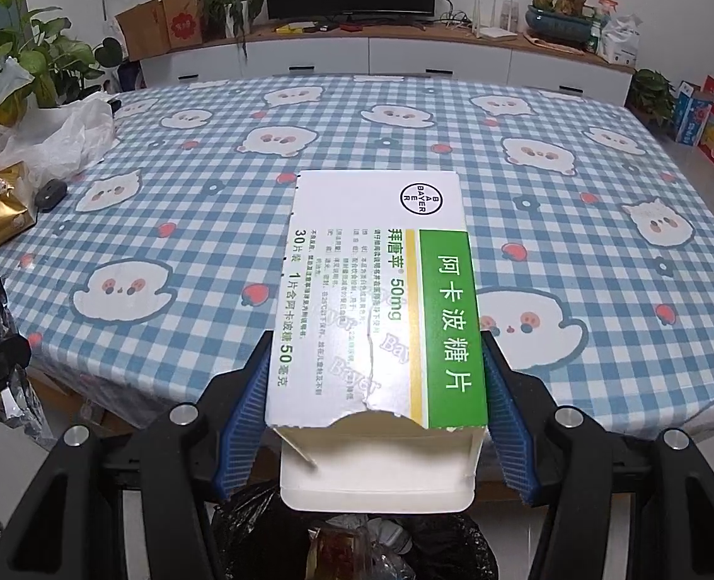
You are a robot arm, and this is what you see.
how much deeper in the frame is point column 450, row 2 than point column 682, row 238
Approximately 95.1 cm.
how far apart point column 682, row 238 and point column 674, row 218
They're about 3.8 cm apart.
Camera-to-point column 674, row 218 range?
I'd estimate 34.7 cm.
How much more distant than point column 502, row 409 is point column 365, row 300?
Point column 365, row 300 is 2.8 cm farther back.
